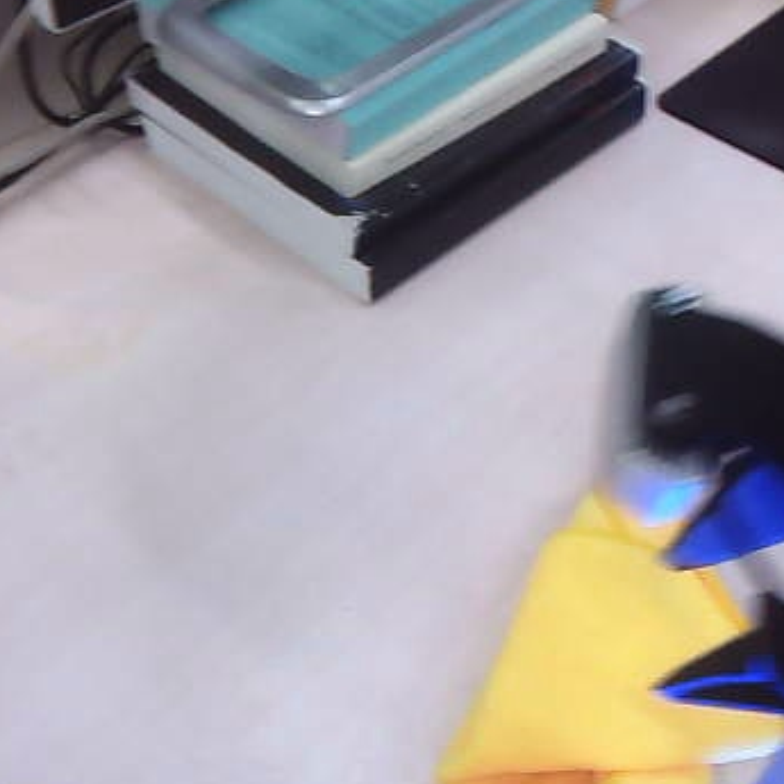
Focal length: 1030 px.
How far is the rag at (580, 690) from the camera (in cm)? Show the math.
Actual size ≈ 11.0 cm
Edges: (497, 651), (733, 763)
Size in the image = √((733 - 497)² + (763 - 651)²) = 261 px
Depth = focal length × actual size / size in the image = 1030 × 11.0 / 261 = 43.4 cm
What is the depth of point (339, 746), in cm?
44.5
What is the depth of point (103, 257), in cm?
63.2
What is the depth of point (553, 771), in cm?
41.7
